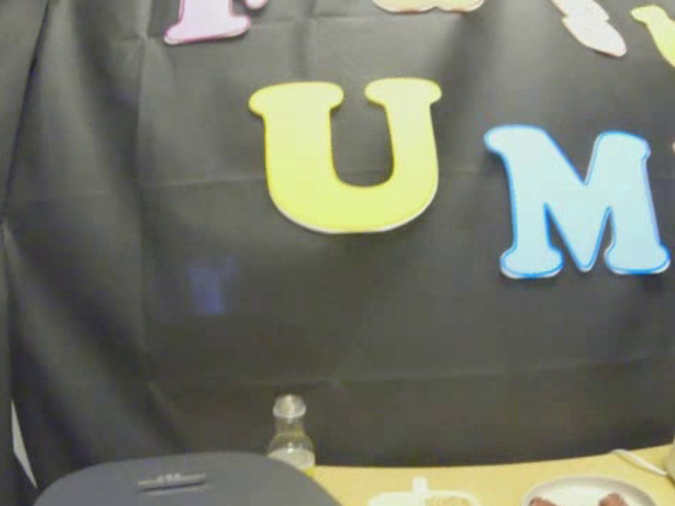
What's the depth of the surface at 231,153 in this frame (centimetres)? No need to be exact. 73 centimetres.
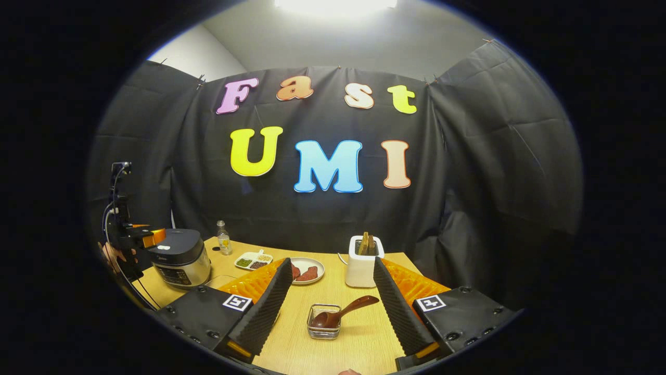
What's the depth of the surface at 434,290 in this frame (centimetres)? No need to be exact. 7 centimetres.
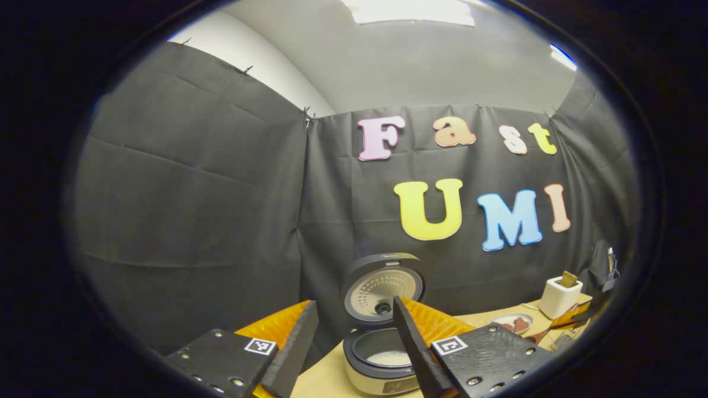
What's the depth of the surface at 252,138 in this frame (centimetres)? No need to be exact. 79 centimetres.
